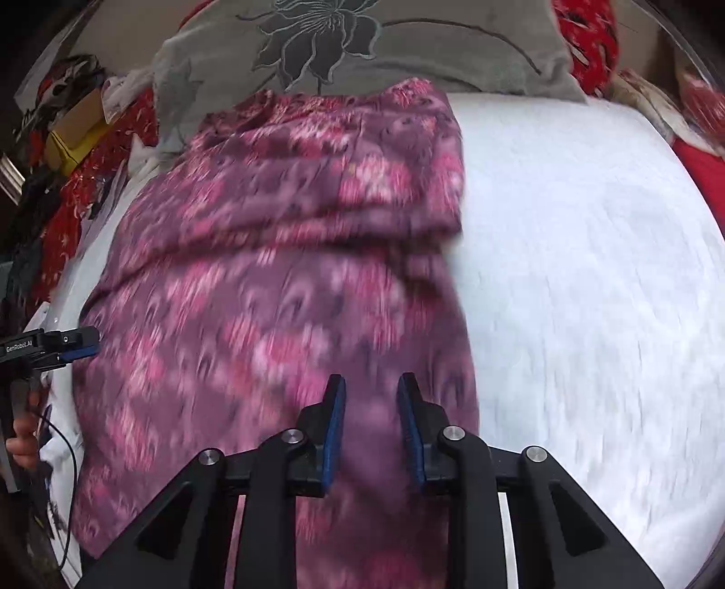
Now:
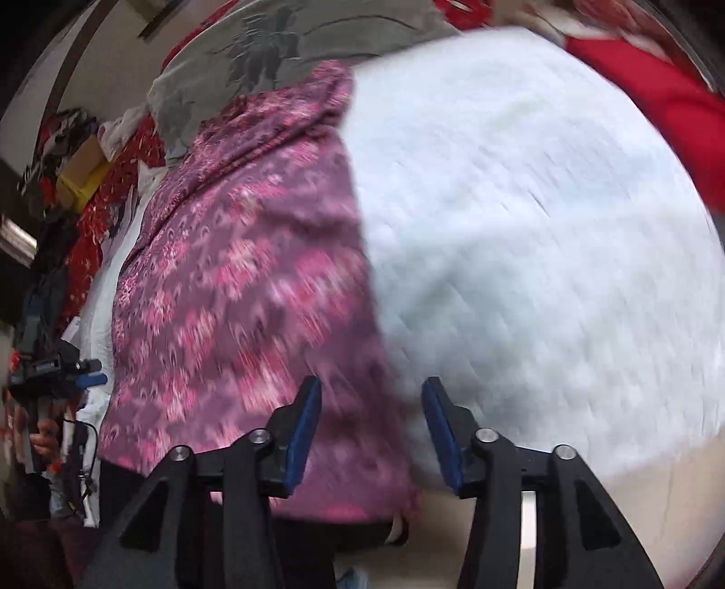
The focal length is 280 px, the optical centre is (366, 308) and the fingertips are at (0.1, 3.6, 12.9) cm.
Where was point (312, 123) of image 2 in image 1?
[404, 235]
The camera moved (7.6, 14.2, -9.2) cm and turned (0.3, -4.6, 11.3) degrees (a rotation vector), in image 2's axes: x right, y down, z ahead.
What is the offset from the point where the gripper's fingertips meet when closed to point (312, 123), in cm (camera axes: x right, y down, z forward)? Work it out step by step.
Match in image 1: (404, 235)
Lens distortion: too large to triangulate
Depth ≈ 24.2 cm
Right of the camera ≈ -5.6 cm
Down from the camera ≈ -19.3 cm
From the fingertips = (right, down, depth) − fingertips = (-5.6, -19.3, 24.2) − (0.1, 3.6, 12.9) = (-5.7, -22.9, 11.3) cm
If I closed now, would that point be between the fingertips? no
